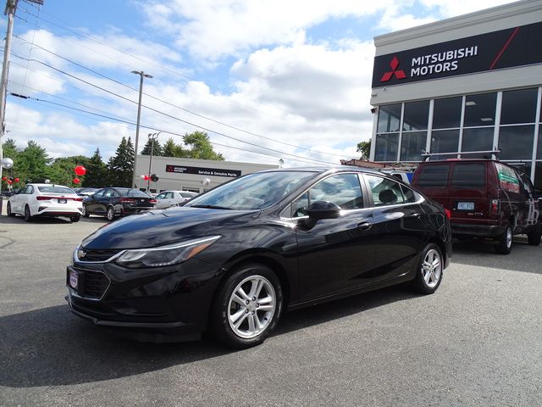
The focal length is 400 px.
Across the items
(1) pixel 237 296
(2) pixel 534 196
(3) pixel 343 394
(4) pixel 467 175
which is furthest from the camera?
(2) pixel 534 196

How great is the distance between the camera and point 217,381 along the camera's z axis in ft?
8.98

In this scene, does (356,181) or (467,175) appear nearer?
(356,181)

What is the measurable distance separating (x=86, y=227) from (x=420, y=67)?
1572cm

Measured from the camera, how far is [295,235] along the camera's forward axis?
11.6 ft

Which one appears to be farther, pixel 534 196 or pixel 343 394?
pixel 534 196

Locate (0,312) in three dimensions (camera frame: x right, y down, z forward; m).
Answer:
(-2.65, 1.06, 3.95)

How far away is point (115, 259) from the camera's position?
2.96m

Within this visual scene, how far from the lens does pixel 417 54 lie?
61.7 feet

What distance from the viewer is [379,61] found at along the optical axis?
20.1 m

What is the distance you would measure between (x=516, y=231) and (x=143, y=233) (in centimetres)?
926

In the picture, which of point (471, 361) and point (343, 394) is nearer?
point (343, 394)

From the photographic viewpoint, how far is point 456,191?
874 centimetres

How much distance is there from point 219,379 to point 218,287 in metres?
0.65

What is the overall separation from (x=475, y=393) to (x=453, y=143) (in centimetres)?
1670

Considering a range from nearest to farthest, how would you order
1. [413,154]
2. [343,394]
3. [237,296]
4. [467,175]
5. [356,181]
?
[343,394] < [237,296] < [356,181] < [467,175] < [413,154]

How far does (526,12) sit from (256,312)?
18440 mm

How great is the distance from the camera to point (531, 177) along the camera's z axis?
51.0ft

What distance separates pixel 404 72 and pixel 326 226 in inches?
694

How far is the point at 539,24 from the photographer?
51.9 feet

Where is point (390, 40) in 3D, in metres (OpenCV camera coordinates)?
(5.82, -7.92, 19.62)

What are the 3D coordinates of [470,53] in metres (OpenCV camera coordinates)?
(8.54, -6.40, 17.30)

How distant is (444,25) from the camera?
17.9m
